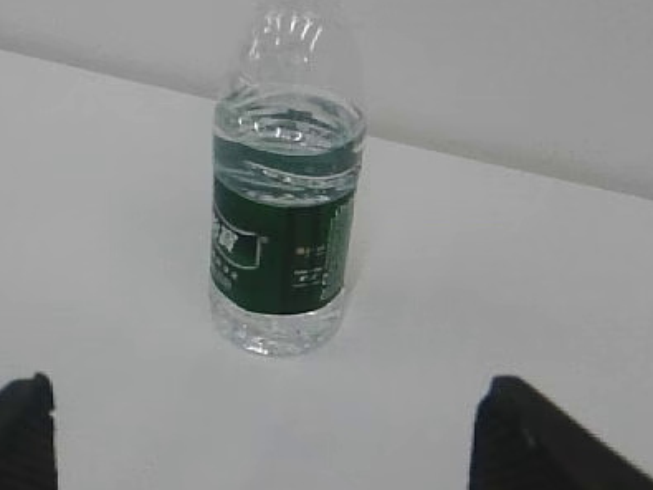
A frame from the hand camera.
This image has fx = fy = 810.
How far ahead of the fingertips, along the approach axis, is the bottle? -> Still 7.3 in.
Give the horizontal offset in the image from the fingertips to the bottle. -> 0.5 in to the right, roughly.
